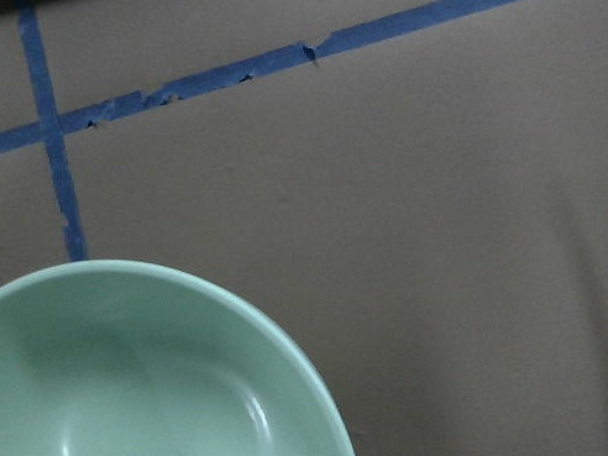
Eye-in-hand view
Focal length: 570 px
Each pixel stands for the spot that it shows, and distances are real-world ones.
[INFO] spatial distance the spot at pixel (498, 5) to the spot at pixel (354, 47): 6 cm
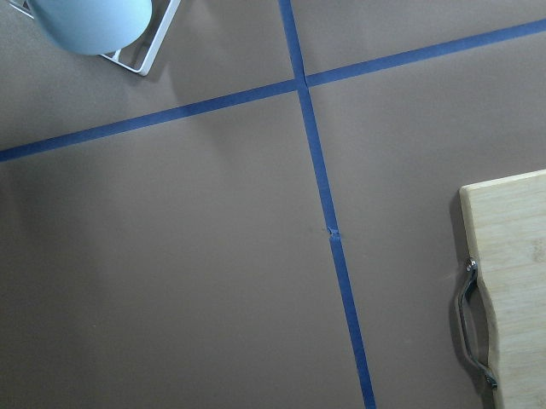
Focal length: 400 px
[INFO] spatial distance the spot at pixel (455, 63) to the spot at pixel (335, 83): 10 cm
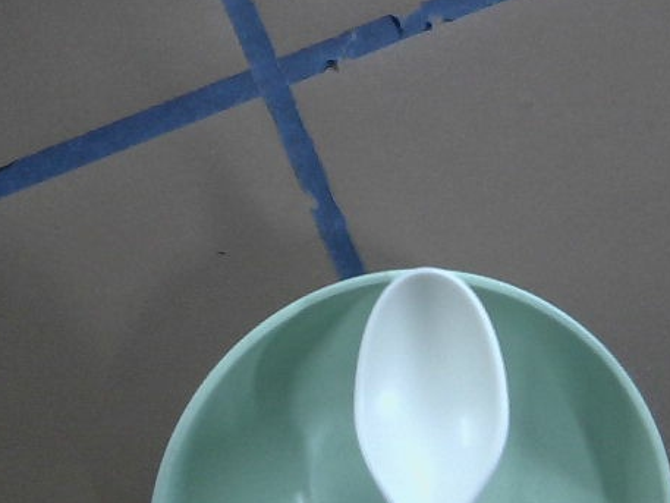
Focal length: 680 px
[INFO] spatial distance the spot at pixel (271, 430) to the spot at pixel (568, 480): 9 cm
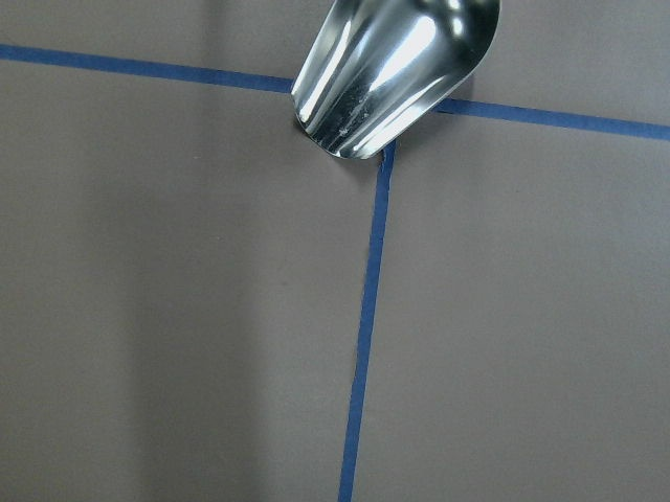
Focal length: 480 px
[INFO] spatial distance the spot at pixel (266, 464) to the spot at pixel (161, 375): 10 cm
